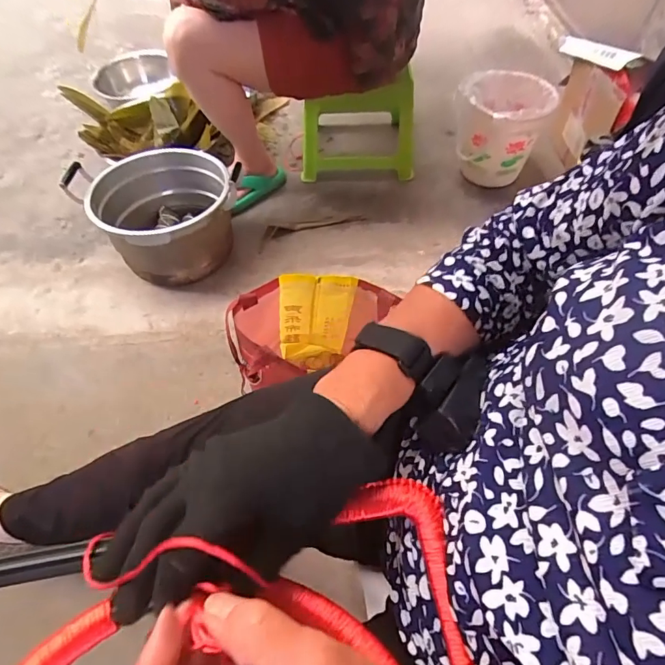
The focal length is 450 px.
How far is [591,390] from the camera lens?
187 millimetres

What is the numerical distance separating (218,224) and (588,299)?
3.090 ft

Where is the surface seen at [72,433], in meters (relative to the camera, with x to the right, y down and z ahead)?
(-0.514, 0.199, 0.882)

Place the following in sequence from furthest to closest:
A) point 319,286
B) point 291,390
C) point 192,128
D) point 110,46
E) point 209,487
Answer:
point 110,46
point 192,128
point 319,286
point 291,390
point 209,487

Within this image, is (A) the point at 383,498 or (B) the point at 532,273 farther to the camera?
(B) the point at 532,273

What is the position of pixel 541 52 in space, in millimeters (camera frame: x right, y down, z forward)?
(693, -925, 1475)

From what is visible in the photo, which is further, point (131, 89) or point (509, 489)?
point (131, 89)

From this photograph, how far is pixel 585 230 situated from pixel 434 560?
0.746ft

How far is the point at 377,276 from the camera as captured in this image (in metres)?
1.092

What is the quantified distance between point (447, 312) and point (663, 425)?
17.0 centimetres

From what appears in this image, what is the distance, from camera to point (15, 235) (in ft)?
4.066

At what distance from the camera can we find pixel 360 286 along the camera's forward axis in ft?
2.313

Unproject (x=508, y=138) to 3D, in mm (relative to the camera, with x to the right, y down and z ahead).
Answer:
(432, -474, 1090)

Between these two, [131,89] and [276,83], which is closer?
[276,83]

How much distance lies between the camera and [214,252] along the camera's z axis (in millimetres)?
1082

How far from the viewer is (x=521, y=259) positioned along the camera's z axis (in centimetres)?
32.9

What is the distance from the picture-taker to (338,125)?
4.697ft

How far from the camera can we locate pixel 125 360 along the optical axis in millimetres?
983

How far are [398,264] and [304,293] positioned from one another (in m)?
0.434

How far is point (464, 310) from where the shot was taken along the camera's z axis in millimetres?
322

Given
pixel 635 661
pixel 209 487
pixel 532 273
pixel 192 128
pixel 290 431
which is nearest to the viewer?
pixel 635 661

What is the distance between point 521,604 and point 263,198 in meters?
1.228

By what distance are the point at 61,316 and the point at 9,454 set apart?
0.347 meters
